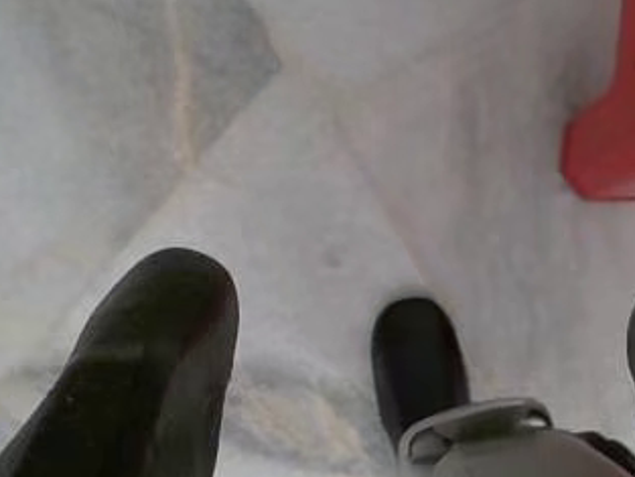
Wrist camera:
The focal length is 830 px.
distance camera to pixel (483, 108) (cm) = 64.0
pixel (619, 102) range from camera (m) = 0.526
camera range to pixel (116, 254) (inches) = 26.1
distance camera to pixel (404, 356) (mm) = 617
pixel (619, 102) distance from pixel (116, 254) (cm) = 39.5
